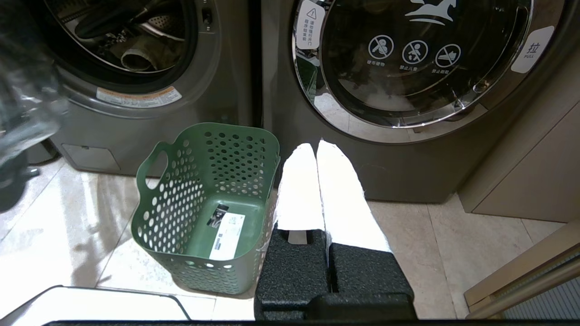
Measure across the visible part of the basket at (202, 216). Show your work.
Real size ≈ 44.8 cm
Edges: (194, 290), (213, 123)
Apparent size = √((213 - 194)² + (290 - 123)²) = 168 px
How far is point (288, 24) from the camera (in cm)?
62.3
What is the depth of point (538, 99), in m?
0.734
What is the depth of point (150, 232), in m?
0.660
